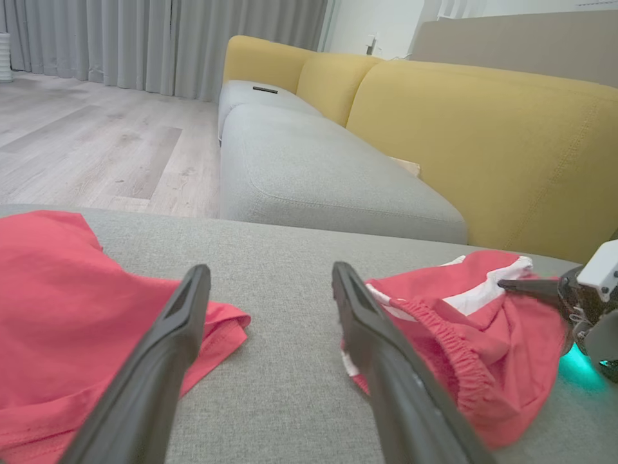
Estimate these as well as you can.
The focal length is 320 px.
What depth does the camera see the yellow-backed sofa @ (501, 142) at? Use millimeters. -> 807
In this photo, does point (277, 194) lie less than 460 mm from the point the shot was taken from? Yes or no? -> No.
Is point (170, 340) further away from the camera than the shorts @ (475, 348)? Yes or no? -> No.
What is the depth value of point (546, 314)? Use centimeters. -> 31.3
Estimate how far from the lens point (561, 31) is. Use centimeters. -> 103.0
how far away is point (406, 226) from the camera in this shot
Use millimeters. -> 724
